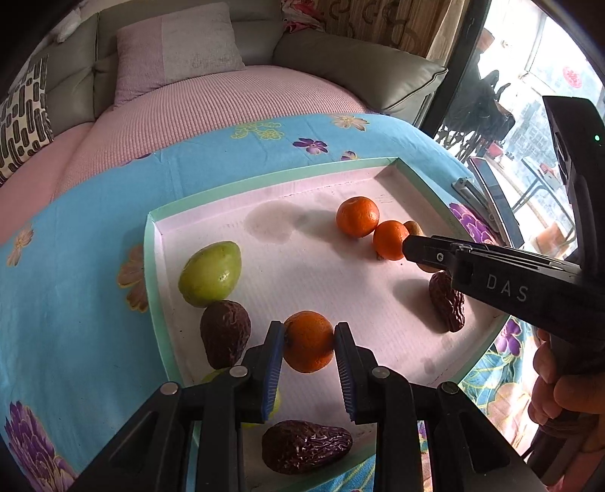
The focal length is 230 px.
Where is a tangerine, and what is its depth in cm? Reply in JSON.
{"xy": [358, 216], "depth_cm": 18.7}
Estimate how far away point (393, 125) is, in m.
0.384
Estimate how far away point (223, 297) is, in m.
0.146
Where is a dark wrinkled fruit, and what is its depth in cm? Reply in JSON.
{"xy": [295, 446], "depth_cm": 9.6}
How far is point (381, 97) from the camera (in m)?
0.431
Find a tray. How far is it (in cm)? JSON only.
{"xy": [299, 263], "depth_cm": 18.8}
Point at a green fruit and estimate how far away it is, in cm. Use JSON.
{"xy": [208, 277], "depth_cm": 13.7}
